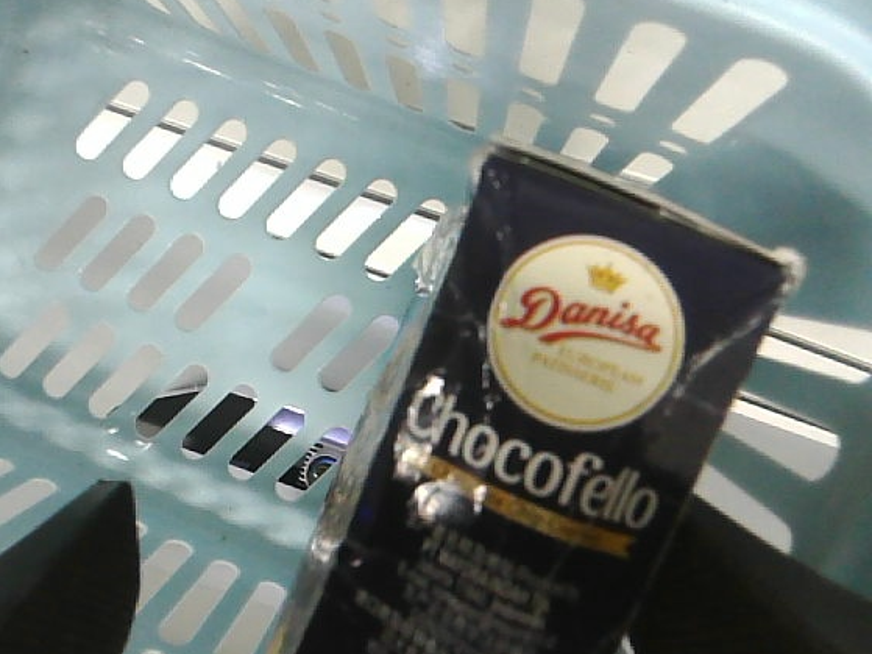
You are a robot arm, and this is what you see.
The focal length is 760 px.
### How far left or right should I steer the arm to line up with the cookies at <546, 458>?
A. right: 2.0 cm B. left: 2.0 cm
A

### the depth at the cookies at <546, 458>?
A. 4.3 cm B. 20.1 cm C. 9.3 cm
C

